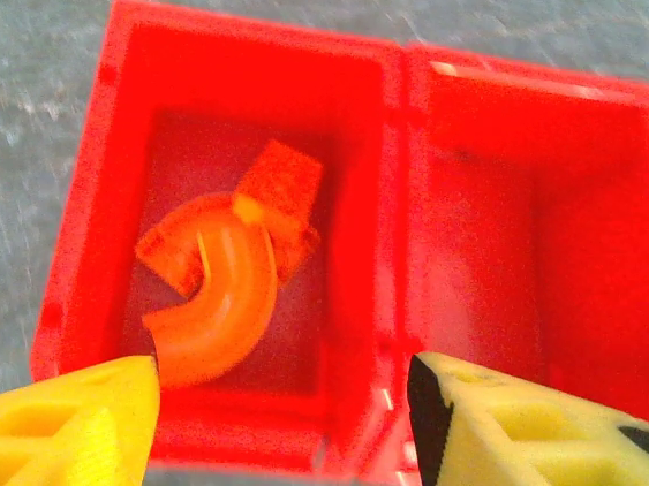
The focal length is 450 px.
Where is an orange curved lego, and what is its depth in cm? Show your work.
Pixel: (204, 335)
Endpoints: (168, 387), (259, 224)
Size in the image = √((259 - 168)² + (387 - 224)²) = 187 px
Physical size ≈ 8.1 cm
Depth = focal length · physical size / size in the image = 450 · 8.1 / 187 = 19.5 cm
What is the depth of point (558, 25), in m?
0.302
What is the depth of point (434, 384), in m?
0.078
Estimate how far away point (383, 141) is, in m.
0.176
